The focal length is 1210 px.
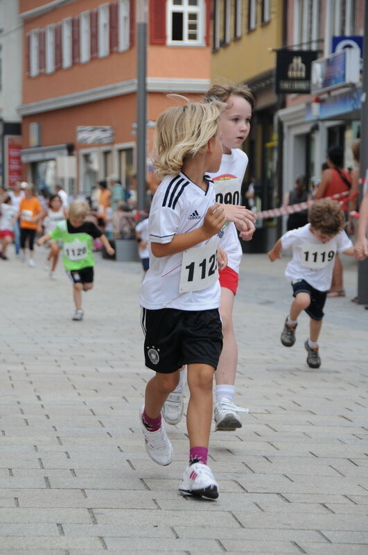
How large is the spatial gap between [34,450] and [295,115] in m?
22.4

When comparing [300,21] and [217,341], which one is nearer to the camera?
[217,341]

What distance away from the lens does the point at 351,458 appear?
571 centimetres

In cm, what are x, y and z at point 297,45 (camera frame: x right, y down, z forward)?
(238, -485, 2530)

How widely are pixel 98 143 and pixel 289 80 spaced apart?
1224cm

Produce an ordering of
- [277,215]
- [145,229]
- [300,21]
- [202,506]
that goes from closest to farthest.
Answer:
1. [202,506]
2. [145,229]
3. [277,215]
4. [300,21]

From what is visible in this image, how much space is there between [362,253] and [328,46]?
681 inches

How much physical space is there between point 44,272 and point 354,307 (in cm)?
904

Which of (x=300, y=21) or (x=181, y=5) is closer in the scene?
(x=300, y=21)

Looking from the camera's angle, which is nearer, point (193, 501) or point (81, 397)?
point (193, 501)

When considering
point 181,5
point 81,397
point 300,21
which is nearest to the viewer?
point 81,397

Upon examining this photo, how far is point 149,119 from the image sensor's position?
38.3m

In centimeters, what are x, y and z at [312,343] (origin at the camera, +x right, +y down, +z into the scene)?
(97, 49, 907)

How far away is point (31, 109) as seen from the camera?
49562 millimetres

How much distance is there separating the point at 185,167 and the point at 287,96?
78.9 ft

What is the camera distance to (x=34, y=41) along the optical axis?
1982 inches

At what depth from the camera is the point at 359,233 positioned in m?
8.41

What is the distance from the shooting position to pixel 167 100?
565cm

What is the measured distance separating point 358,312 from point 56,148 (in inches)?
1361

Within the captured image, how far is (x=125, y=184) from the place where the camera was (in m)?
41.9

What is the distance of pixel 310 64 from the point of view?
24.7m

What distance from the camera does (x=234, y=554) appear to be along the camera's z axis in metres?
4.04

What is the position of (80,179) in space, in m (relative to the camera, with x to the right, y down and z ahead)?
(-3.87, -3.67, 45.25)
